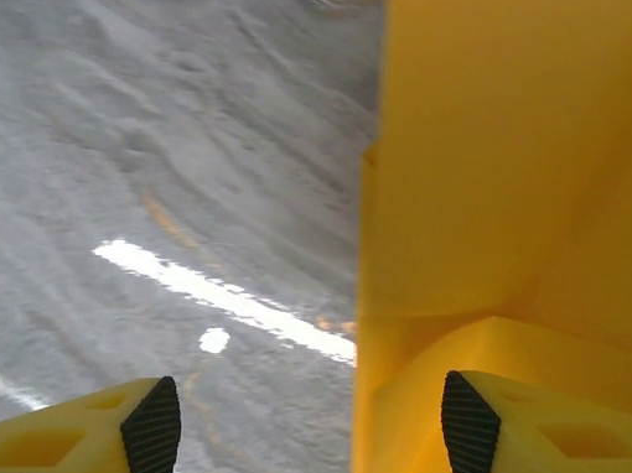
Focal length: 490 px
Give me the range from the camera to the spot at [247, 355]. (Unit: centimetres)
Roughly 14.8 centimetres.
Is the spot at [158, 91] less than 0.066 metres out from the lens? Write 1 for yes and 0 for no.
0
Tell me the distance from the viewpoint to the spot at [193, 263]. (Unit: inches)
It's roughly 5.6 inches from the lens.
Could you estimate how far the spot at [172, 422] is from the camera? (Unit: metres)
About 0.093 metres from the camera.
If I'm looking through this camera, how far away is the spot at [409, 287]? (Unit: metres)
Close to 0.135 metres.
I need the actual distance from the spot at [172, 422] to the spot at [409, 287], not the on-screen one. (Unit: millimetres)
Approximately 71 millimetres.
